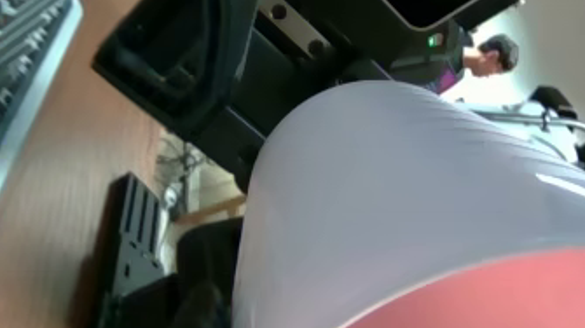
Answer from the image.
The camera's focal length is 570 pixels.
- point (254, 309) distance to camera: 7.3 cm
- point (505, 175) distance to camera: 7.0 cm
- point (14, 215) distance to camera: 47.8 cm
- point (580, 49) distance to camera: 376.2 cm
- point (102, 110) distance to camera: 69.4 cm
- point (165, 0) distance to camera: 17.3 cm
